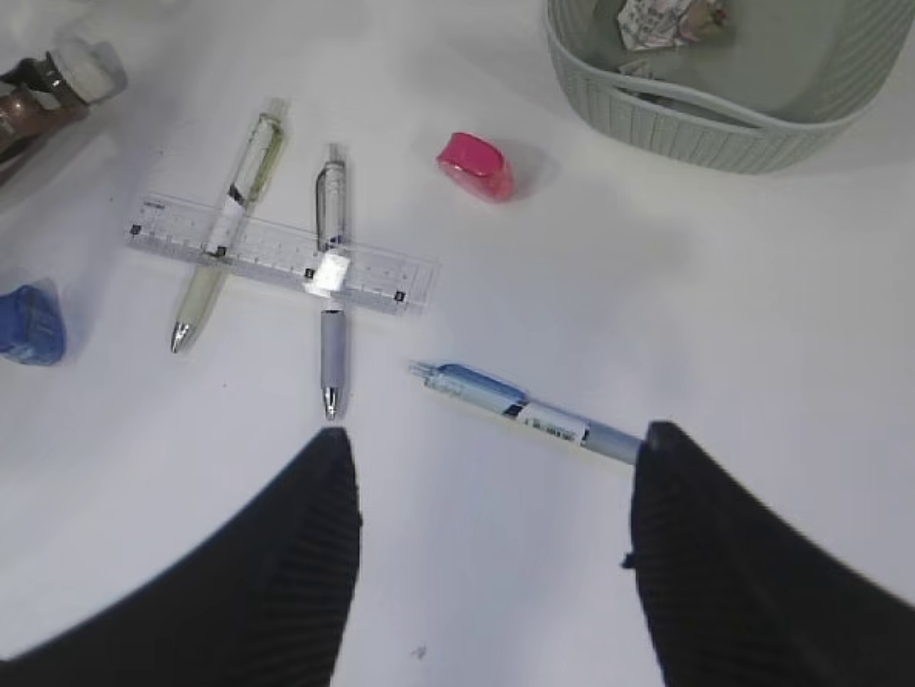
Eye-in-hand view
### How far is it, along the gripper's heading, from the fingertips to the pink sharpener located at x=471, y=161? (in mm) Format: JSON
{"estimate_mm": 269}

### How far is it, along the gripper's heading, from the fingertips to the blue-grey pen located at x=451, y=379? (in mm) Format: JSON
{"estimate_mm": 227}

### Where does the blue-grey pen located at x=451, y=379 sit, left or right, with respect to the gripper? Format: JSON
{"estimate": "left"}

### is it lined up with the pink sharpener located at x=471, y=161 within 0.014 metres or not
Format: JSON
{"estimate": false}

